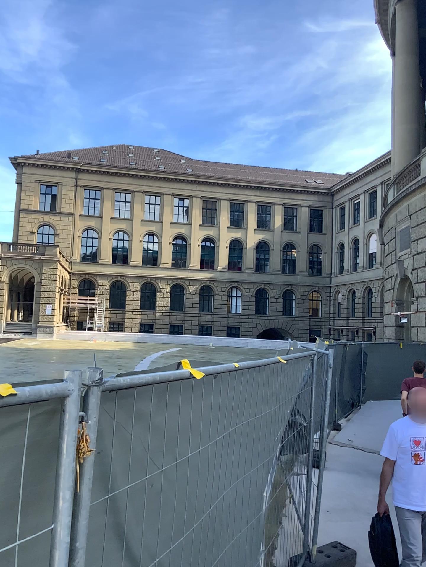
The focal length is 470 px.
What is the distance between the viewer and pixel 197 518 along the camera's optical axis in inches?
89.6

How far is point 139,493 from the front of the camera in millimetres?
1851

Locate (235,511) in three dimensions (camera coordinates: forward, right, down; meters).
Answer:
(2.90, 0.14, 1.44)

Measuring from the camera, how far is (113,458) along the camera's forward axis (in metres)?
1.45

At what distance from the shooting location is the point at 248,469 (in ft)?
9.07

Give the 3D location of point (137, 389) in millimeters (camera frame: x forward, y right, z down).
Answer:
(1531, -242, 365)

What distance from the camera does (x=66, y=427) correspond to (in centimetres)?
112

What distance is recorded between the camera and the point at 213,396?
2213mm

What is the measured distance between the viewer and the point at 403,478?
364cm

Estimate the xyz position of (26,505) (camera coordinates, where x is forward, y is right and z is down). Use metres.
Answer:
(1.22, -0.48, 0.59)

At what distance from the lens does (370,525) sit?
378 cm

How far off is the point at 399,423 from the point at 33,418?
3.29 metres

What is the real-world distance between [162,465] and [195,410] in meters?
0.29

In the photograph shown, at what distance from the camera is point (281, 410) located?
322 cm
